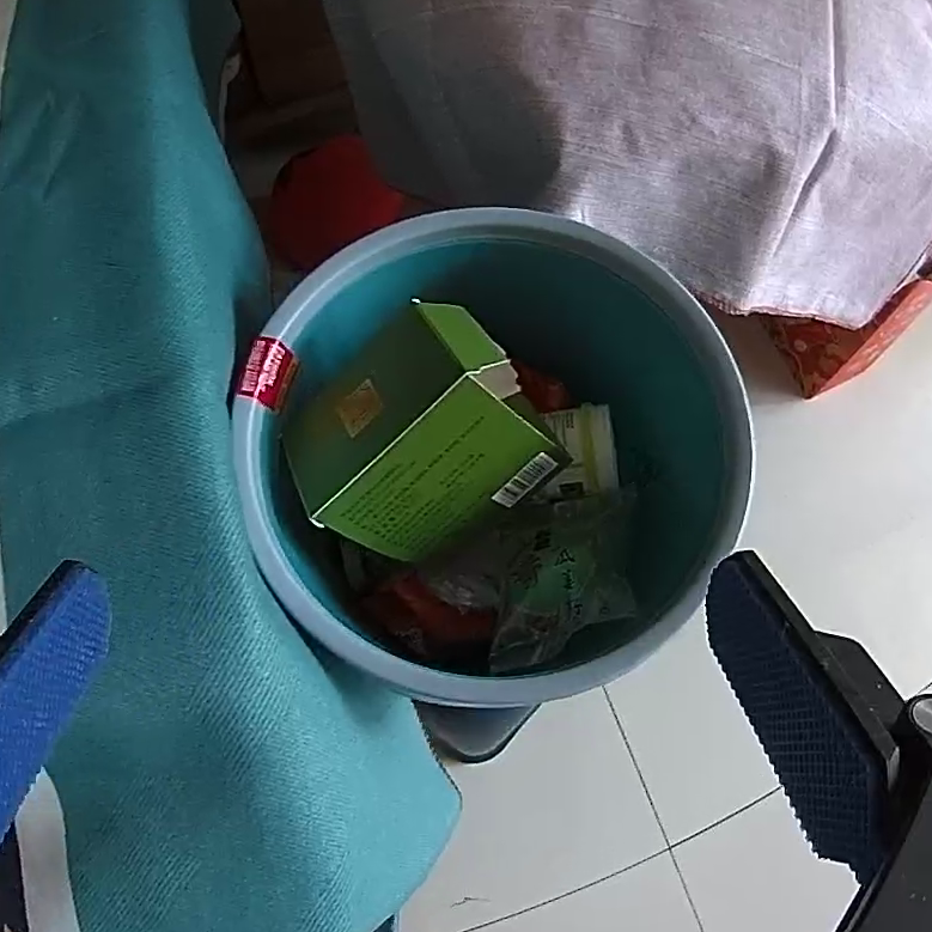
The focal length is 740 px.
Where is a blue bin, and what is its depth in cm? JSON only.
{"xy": [561, 294], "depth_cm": 38.6}
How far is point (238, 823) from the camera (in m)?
0.214
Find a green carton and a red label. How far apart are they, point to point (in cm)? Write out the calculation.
Green carton: at (415, 445), depth: about 31.3 cm
Red label: at (269, 370), depth: about 33.7 cm
Gap in the image plane: about 7.5 cm
Depth gap = 33.7 - 31.3 = 2.4 cm
Straight-line distance = sqrt(gap in the image plane^2 + depth gap^2) = sqrt(7.5^2 + 2.4^2) = 7.9 cm
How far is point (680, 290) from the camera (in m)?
0.336
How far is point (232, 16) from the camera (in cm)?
60.0
